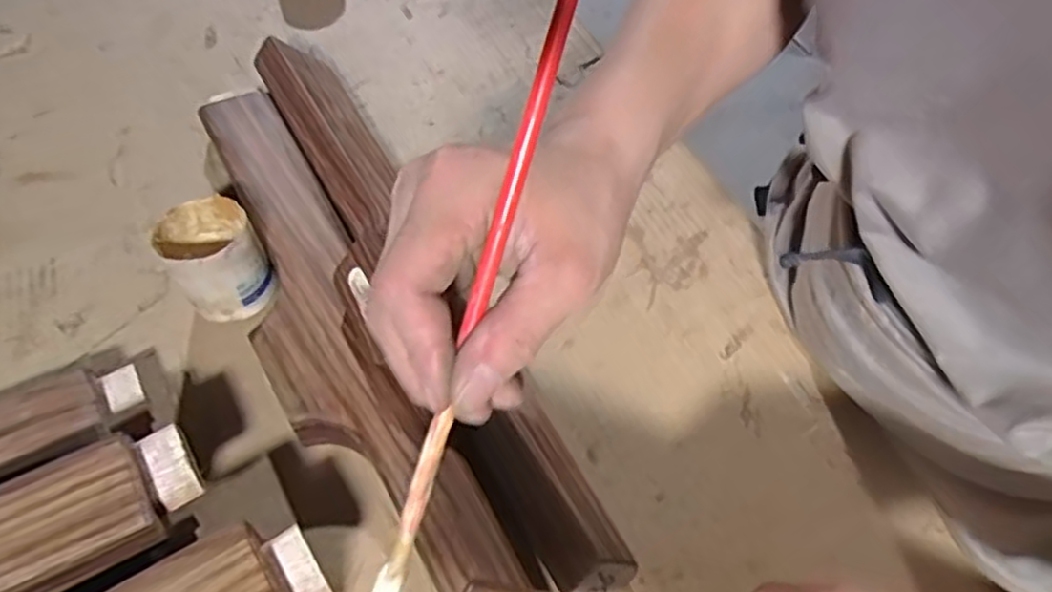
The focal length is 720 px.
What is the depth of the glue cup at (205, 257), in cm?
53.3
